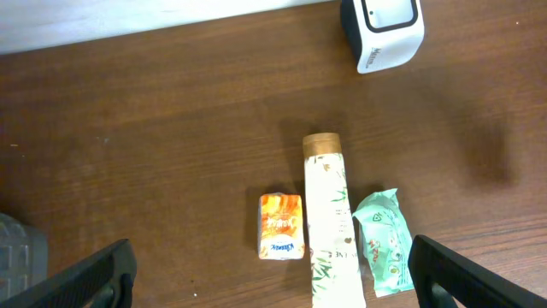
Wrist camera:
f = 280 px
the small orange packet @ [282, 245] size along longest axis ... 0.078 m
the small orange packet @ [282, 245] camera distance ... 0.333 m
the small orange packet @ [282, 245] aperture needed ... 0.051 m
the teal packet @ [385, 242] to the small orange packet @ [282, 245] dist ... 0.118 m
